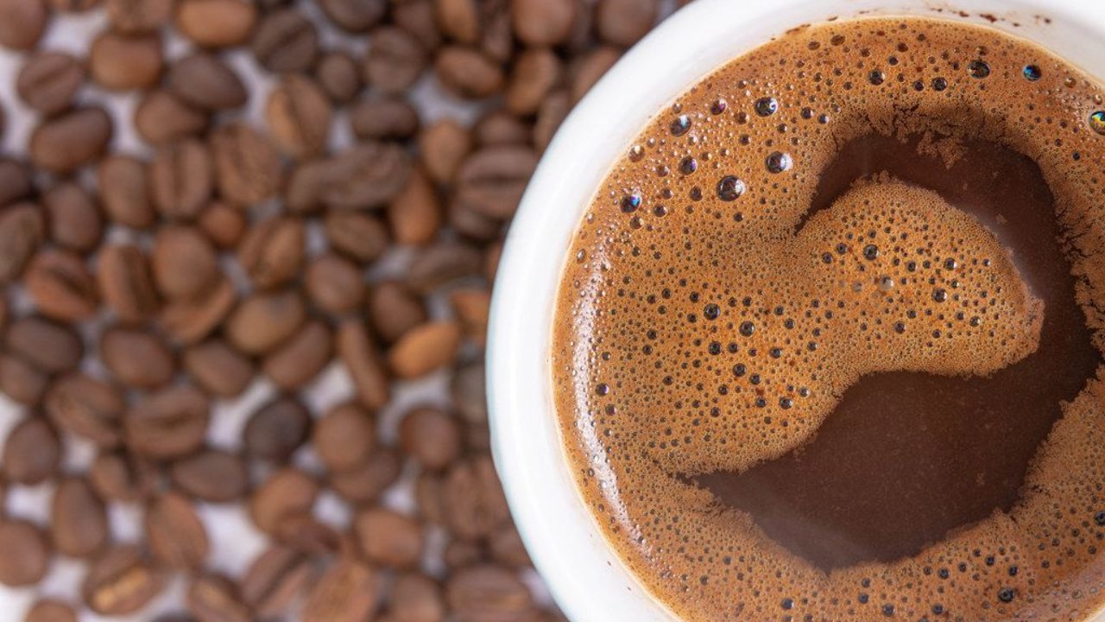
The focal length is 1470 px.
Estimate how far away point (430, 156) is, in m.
0.179
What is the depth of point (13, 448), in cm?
18.1
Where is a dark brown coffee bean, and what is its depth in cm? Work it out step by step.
Pixel: (363, 363)
Edge pixels: (345, 321), (380, 406)
Span in pixels = sqrt((380 - 345)^2 + (406 - 321)^2) = 92 px
True span ≈ 1.1 cm
Distance from the camera = focal length * true span / span in pixels = 1470 * 1.1 / 92 = 17.6 cm
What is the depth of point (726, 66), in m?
0.139
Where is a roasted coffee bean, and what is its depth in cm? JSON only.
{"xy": [78, 519], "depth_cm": 18.0}
